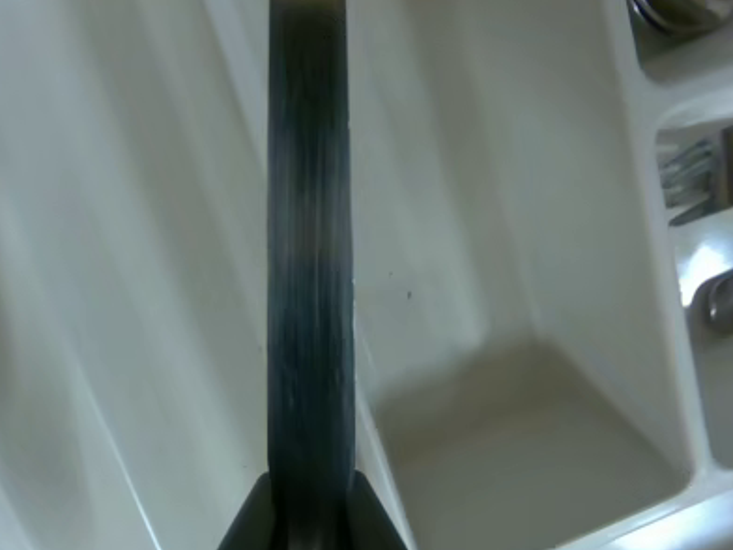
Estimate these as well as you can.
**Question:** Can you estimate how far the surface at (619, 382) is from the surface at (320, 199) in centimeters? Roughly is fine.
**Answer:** 14

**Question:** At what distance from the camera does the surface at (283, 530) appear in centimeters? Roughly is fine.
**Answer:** 7

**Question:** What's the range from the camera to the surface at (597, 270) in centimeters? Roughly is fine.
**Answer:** 16

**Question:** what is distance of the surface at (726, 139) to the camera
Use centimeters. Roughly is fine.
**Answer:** 19

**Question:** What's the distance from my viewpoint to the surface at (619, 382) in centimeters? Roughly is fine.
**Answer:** 17

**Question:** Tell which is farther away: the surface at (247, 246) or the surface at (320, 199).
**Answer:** surface at (247, 246)

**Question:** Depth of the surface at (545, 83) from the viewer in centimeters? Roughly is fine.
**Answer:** 15

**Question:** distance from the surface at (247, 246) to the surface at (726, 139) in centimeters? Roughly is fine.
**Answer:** 14

